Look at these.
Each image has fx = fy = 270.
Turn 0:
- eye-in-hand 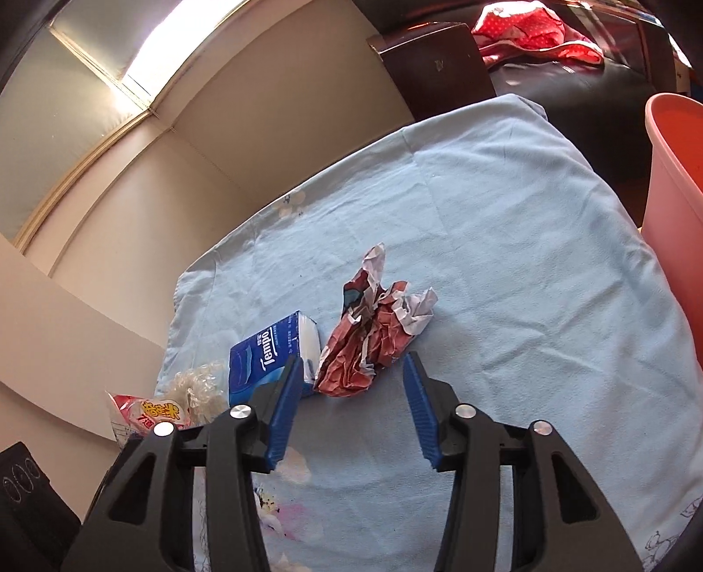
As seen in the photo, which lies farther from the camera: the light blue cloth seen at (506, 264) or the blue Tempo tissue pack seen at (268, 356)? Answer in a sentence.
That would be the blue Tempo tissue pack.
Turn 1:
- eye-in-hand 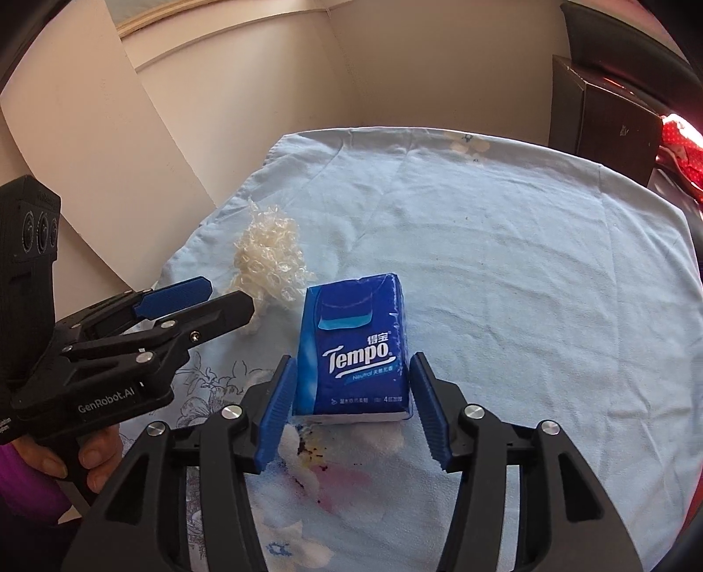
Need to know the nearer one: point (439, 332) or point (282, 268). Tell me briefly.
Point (439, 332), I think.
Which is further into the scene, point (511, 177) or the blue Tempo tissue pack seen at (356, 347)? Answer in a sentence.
The more distant is point (511, 177).
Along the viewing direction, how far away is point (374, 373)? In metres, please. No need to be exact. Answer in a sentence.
The depth is 0.11 m.
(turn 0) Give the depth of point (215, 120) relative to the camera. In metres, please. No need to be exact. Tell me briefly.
0.99 m, roughly.
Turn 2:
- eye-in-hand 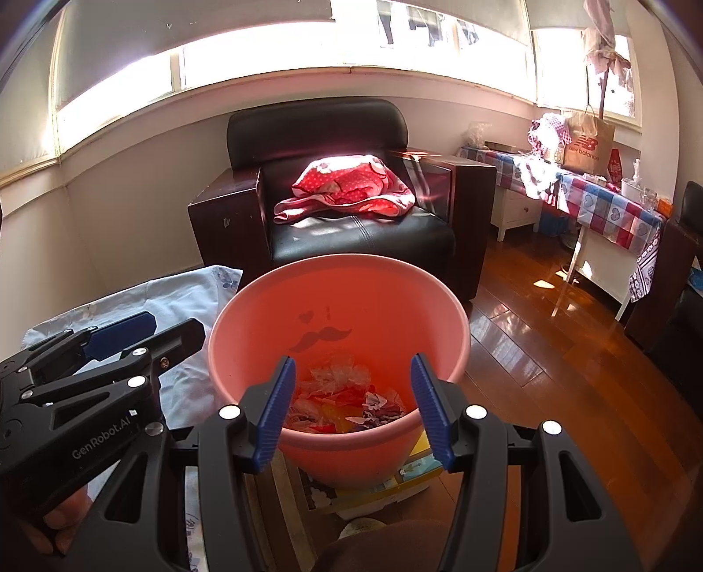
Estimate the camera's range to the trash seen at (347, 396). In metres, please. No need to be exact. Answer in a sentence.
It's 0.34 m away.
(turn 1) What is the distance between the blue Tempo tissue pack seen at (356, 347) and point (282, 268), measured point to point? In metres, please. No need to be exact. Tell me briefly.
Straight line: 0.08 m.
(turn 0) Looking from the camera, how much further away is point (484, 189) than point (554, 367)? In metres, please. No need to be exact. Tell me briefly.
0.08 m, approximately.
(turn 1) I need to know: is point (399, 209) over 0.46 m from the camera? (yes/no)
No
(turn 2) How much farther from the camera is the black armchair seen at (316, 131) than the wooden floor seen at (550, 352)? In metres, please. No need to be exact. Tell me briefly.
About 0.26 m further away.
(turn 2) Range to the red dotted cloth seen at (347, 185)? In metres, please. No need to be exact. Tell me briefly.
Roughly 0.91 m.
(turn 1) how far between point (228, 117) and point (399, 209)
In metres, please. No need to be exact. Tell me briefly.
0.83 m
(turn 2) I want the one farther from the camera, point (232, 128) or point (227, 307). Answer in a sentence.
It's point (232, 128).
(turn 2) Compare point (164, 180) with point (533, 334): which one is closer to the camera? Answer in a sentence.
Point (533, 334) is in front.
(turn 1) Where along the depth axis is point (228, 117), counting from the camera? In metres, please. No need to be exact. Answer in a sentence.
Point (228, 117) sits about 0.70 m away.
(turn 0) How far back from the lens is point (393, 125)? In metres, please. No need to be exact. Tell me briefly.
Estimated at 1.13 m.
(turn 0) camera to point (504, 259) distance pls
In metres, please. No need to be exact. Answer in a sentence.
It's roughly 0.14 m from the lens.
